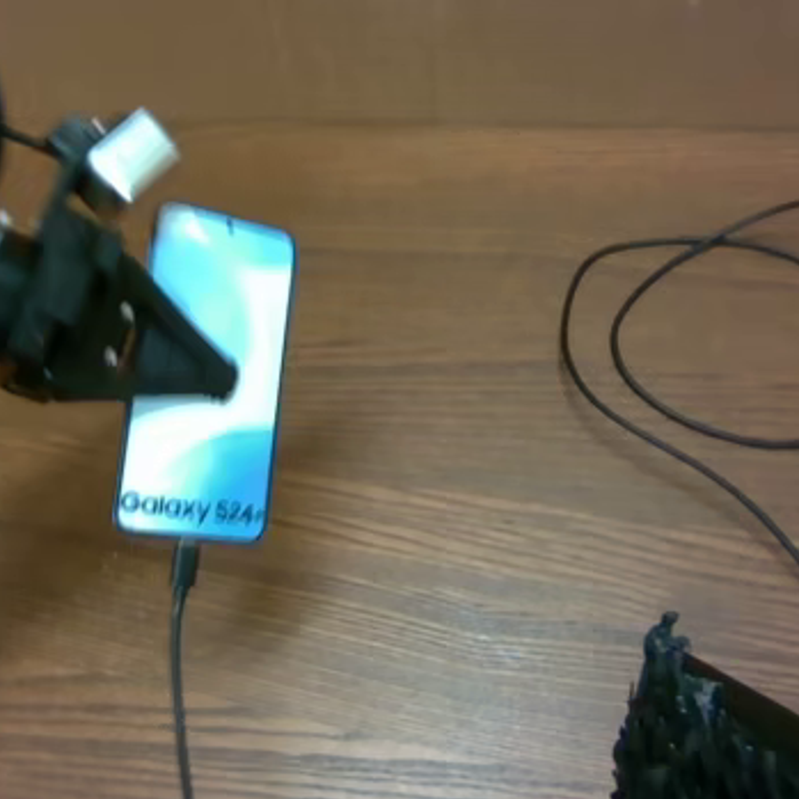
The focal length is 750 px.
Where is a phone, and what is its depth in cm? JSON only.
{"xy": [200, 438], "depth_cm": 34.5}
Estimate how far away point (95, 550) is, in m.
0.534
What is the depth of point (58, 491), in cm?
56.6
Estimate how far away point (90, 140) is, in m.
0.326
